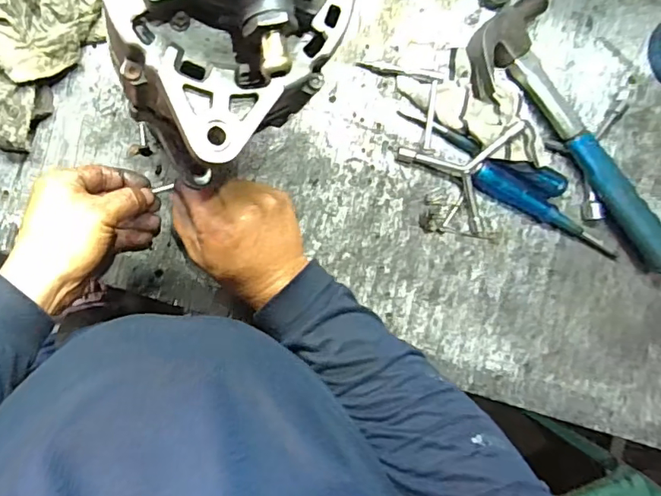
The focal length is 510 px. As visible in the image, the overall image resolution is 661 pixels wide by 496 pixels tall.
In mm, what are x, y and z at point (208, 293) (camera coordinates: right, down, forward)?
(-124, 45, 502)

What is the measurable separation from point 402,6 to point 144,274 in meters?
0.399

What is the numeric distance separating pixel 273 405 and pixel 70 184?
0.223 meters

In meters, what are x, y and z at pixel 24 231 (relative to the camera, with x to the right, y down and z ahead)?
(-0.225, -0.012, 0.342)

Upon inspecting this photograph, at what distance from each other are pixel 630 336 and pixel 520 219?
0.603ft

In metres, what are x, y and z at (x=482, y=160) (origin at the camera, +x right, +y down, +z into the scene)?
(0.152, -0.094, 0.582)

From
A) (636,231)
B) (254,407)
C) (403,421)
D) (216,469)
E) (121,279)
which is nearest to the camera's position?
(216,469)

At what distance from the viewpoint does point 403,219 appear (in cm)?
57.5

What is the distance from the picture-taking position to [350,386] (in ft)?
1.317

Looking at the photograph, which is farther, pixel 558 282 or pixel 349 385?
pixel 558 282

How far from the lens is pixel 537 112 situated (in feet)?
2.053

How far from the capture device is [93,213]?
1.170 ft

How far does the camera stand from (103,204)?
14.37 inches

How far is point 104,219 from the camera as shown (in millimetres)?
360

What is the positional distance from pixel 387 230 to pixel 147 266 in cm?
25.3

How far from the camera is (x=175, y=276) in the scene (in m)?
0.493

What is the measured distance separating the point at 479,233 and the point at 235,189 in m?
0.309

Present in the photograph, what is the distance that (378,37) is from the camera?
1.852ft

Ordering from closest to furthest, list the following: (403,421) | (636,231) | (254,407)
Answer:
(254,407)
(403,421)
(636,231)

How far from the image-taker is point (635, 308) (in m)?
0.668

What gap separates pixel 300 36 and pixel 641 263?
21.50 inches

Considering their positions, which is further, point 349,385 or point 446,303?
point 446,303
